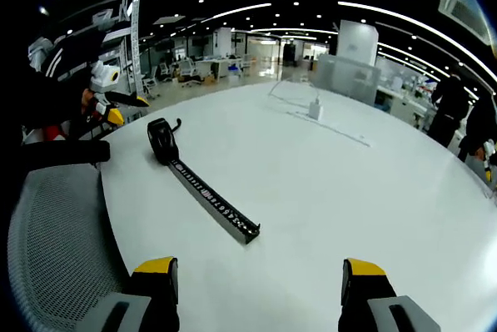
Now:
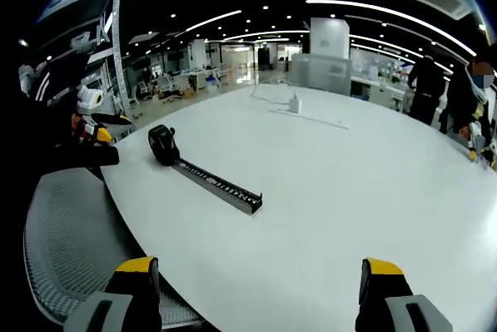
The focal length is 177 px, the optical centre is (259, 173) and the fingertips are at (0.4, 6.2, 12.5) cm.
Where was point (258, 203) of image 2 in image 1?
[254, 233]
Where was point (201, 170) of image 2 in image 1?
[197, 178]
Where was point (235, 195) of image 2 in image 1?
[229, 219]
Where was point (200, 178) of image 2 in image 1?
[194, 189]
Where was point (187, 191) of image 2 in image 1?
[181, 200]
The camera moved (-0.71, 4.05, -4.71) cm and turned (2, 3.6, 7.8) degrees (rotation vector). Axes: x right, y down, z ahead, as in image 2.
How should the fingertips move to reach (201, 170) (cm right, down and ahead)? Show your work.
In image 1: (197, 178)
Lens distortion: small
Corrected for the turn = (197, 178) rotated by (-2, -3.6, -7.8) degrees = (186, 194)
Parallax in y = 194 - 170 = 24 px
Pixels from centre = 194 - 173 = 21 px
Depth = (focal length * move down - pixels from centre * move ahead) / parallax = (177 * 4.05 - 21 * (-4.71)) / 24 = (716.85 - (-98.91)) / 24 = 815.76 / 24 = 34.0 cm
Right of the camera ~ -11.8 cm
Down from the camera ~ -0.5 cm
From the fingertips = (right, down, depth) - fingertips = (-11.8, -0.5, 34.0) - (0.4, 6.2, 12.5) = (-12.2, -6.7, 21.5) cm
Between the fingers? no
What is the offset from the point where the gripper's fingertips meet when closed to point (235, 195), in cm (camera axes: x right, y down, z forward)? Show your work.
In image 1: (229, 219)
Lens distortion: small
Corrected for the turn = (229, 219) rotated by (-2, -3.6, -7.8) degrees = (224, 231)
Parallax in y = 231 - 195 = 36 px
Pixels from centre = 231 - 173 = 58 px
Depth = (focal length * move down - pixels from centre * move ahead) / parallax = (177 * 4.05 - 58 * (-4.71)) / 36 = (716.85 - (-273.18)) / 36 = 990.03 / 36 = 27.5 cm
Right of the camera ~ -3.9 cm
Down from the camera ~ 3.5 cm
From the fingertips = (right, down, depth) - fingertips = (-3.9, 3.5, 27.5) - (0.4, 6.2, 12.5) = (-4.3, -2.7, 15.0) cm
Between the fingers? no
